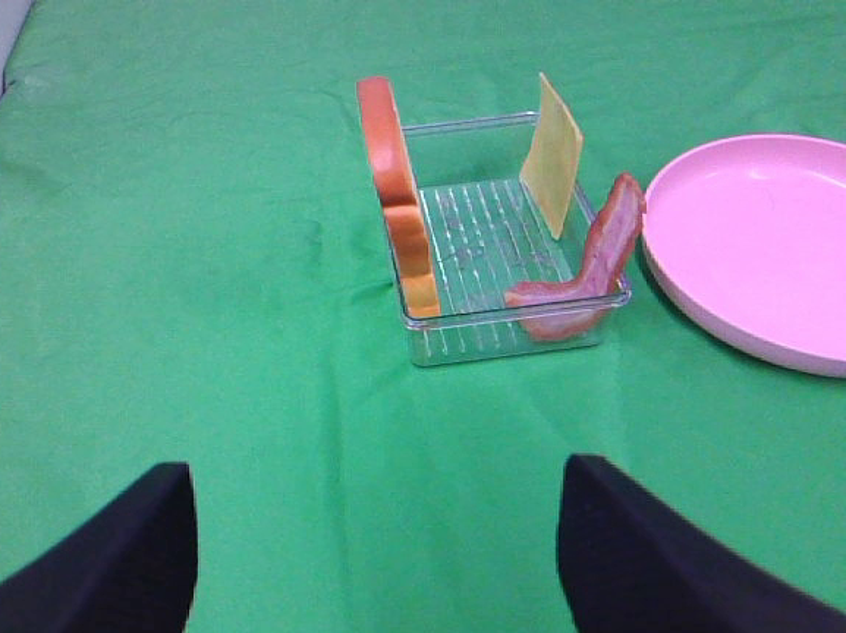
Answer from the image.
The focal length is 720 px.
From the viewpoint of this photo, the green cloth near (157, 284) is 502 millimetres away.
The lateral move that lines the hand up with the green cloth is 144 millimetres left.
